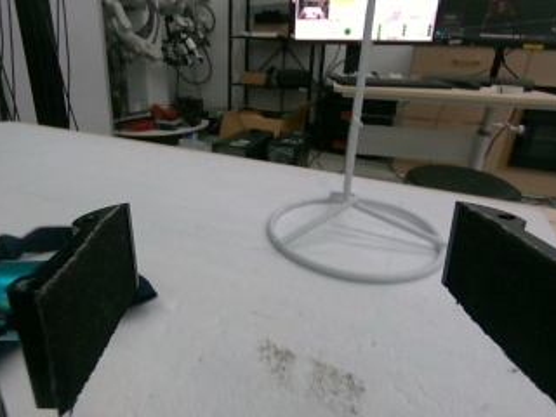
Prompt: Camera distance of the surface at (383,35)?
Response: about 1.65 m

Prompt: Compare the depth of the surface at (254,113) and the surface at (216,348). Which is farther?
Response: the surface at (254,113)

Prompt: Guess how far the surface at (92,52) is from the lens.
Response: about 2.31 m

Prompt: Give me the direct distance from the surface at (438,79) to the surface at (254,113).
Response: about 1.66 m

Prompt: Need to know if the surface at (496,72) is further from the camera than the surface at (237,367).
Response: yes

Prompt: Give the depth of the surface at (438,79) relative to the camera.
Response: about 1.60 m

